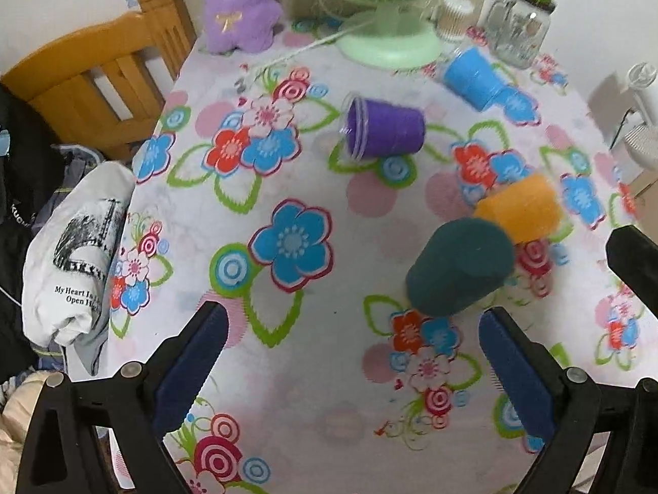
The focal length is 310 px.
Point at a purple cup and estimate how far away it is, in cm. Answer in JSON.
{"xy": [380, 128], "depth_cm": 29.7}
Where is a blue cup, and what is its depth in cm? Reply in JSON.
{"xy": [471, 78], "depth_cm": 36.0}
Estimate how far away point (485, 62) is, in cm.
35.6
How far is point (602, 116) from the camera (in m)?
0.716
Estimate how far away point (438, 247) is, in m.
0.199
